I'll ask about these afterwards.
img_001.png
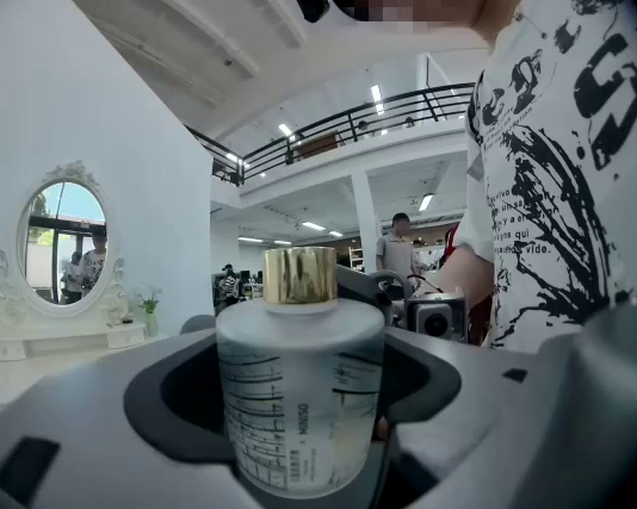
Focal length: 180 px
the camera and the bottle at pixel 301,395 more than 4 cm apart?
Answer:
Yes.
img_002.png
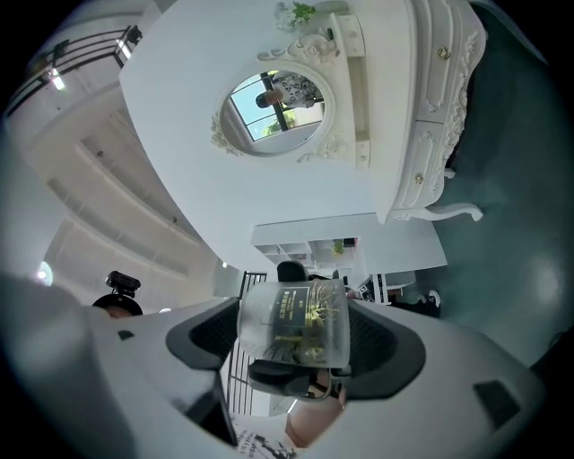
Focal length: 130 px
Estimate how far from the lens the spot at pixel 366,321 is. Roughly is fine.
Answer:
7 cm.
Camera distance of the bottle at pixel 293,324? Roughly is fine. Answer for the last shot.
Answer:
8 cm.
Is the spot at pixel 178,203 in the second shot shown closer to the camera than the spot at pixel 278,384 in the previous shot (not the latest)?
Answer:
No.
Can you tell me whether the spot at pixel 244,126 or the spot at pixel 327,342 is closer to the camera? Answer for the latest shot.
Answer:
The spot at pixel 327,342.
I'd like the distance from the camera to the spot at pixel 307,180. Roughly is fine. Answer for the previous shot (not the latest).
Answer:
312 cm.
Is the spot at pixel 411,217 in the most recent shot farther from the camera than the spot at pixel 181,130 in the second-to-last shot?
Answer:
No.
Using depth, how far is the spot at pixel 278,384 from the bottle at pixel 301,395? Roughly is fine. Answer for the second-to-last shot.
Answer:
1 cm.
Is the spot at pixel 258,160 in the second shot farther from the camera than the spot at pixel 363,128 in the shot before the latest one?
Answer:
No.
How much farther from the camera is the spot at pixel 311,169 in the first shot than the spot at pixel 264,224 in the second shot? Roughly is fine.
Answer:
144 cm.
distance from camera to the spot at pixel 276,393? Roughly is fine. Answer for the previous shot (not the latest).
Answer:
7 cm.
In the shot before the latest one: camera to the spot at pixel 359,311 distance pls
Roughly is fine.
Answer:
9 cm.
